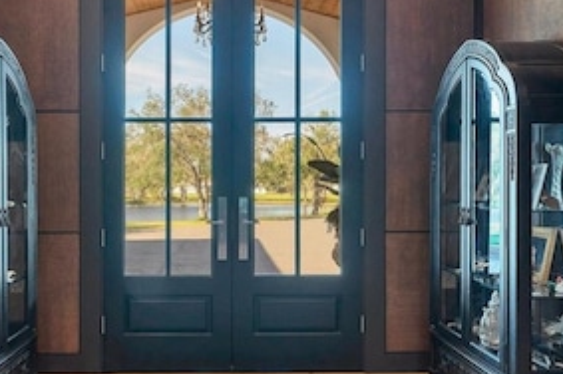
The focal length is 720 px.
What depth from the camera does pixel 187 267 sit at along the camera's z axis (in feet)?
16.4

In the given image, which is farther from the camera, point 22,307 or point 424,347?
point 424,347

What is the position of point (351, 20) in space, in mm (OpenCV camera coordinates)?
(477, -1159, 5094)

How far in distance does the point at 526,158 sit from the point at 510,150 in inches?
3.9

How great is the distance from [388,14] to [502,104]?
5.30 feet

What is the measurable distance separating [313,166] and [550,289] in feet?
6.35

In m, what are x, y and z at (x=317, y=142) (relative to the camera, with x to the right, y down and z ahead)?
(0.24, -0.31, 5.09)

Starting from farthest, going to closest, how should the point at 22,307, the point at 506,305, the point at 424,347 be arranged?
1. the point at 424,347
2. the point at 22,307
3. the point at 506,305

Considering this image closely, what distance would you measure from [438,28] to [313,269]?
1.90 meters

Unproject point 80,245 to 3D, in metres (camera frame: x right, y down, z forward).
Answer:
(-1.39, 0.41, 4.88)

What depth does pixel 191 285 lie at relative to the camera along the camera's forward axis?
4.98 m

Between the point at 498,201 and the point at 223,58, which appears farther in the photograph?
the point at 223,58

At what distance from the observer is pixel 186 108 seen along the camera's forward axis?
16.4 ft

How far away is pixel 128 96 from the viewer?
4.98 meters

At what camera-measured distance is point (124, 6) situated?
16.3 ft

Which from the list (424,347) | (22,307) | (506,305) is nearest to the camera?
(506,305)

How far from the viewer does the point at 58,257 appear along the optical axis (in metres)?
4.87

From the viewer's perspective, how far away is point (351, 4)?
509 cm

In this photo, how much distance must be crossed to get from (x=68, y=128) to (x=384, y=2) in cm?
236

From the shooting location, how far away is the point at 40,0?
16.0ft

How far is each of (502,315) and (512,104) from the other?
104cm

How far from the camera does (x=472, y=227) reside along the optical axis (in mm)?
4183
